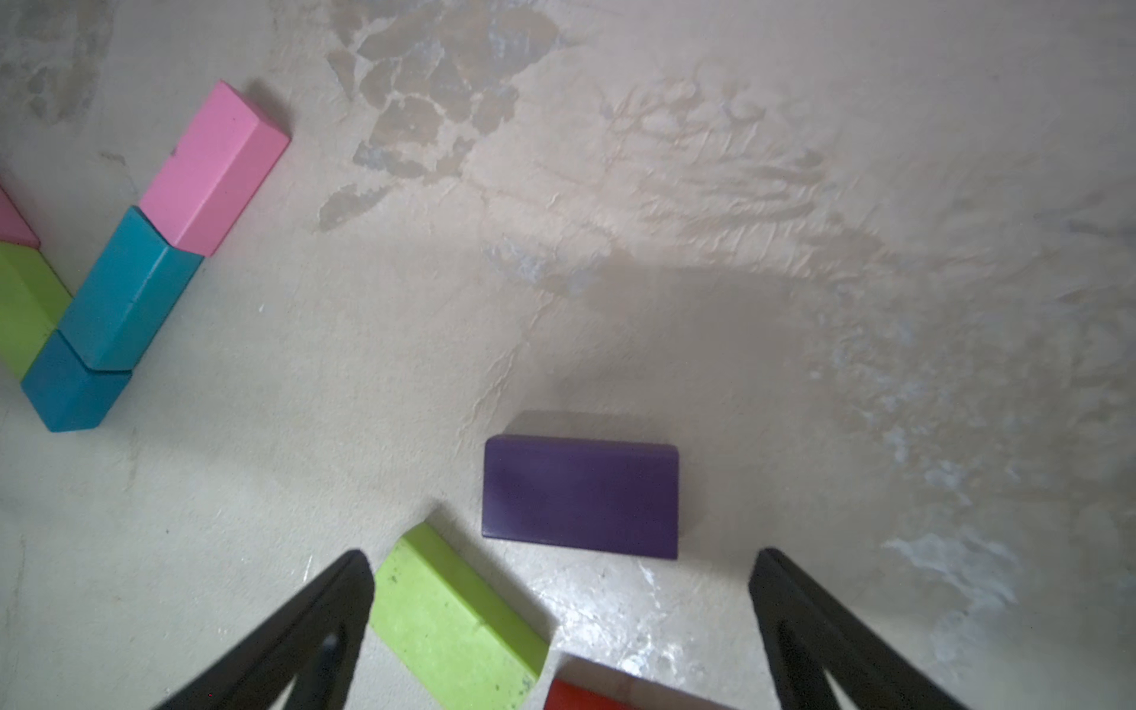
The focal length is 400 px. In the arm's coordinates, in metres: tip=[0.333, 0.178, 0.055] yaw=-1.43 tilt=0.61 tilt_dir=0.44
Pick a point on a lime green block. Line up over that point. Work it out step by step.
Lime green block: at (451, 629)
Where the gripper would land: (581, 541)
Offset right in the picture ≈ -0.043 m
Offset up in the picture ≈ -0.029 m
Picture right, in the arm's axes = (cos(yaw), sin(yaw)) = (cos(-1.43), sin(-1.43)) = (0.140, -0.990)
Picture up, in the arm's axes = (-sin(yaw), cos(yaw)) = (0.990, 0.140)
Move = offset right × picture right + offset up × picture up = -0.043 × (0.140, -0.990) + (-0.029) × (0.990, 0.140) = (-0.035, 0.039) m
Goal = tip + move = (0.333, 0.178) + (-0.035, 0.039) = (0.298, 0.217) m
Length of the move = √((-0.035)² + 0.039²) = 0.052 m
Lined up already (within 0.02 m)? 0.052 ≥ 0.02, so no
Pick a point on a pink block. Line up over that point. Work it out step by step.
Pink block: at (231, 146)
Where the gripper would land: (581, 541)
Offset right in the picture ≈ -0.140 m
Offset up in the picture ≈ 0.132 m
Picture right, in the arm's axes = (cos(yaw), sin(yaw)) = (cos(-1.43), sin(-1.43)) = (0.140, -0.990)
Picture up, in the arm's axes = (-sin(yaw), cos(yaw)) = (0.990, 0.140)
Move = offset right × picture right + offset up × picture up = -0.140 × (0.140, -0.990) + 0.132 × (0.990, 0.140) = (0.111, 0.157) m
Goal = tip + move = (0.333, 0.178) + (0.111, 0.157) = (0.444, 0.335) m
Length of the move = √(0.111² + 0.157²) = 0.192 m
Lined up already (within 0.02 m)? 0.192 ≥ 0.02, so no
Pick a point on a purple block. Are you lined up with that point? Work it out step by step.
Purple block: at (586, 494)
Where the gripper would land: (581, 541)
Offset right in the picture ≈ 0.002 m
Offset up in the picture ≈ 0.013 m
Picture right, in the arm's axes = (cos(yaw), sin(yaw)) = (cos(-1.43), sin(-1.43)) = (0.140, -0.990)
Picture up, in the arm's axes = (-sin(yaw), cos(yaw)) = (0.990, 0.140)
Move = offset right × picture right + offset up × picture up = 0.002 × (0.140, -0.990) + 0.013 × (0.990, 0.140) = (0.013, 0.000) m
Goal = tip + move = (0.333, 0.178) + (0.013, 0.000) = (0.346, 0.178) m
Length of the move = √(0.013² + 0.000²) = 0.013 m
Lined up (within 0.02 m)? 0.013 < 0.02, so yes
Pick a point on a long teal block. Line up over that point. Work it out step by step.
Long teal block: at (116, 314)
Where the gripper would land: (581, 541)
Offset right in the picture ≈ -0.195 m
Offset up in the picture ≈ 0.071 m
Picture right, in the arm's axes = (cos(yaw), sin(yaw)) = (cos(-1.43), sin(-1.43)) = (0.140, -0.990)
Picture up, in the arm's axes = (-sin(yaw), cos(yaw)) = (0.990, 0.140)
Move = offset right × picture right + offset up × picture up = -0.195 × (0.140, -0.990) + 0.071 × (0.990, 0.140) = (0.043, 0.203) m
Goal = tip + move = (0.333, 0.178) + (0.043, 0.203) = (0.376, 0.381) m
Length of the move = √(0.043² + 0.203²) = 0.208 m
Lined up already (within 0.02 m)? 0.208 ≥ 0.02, so no
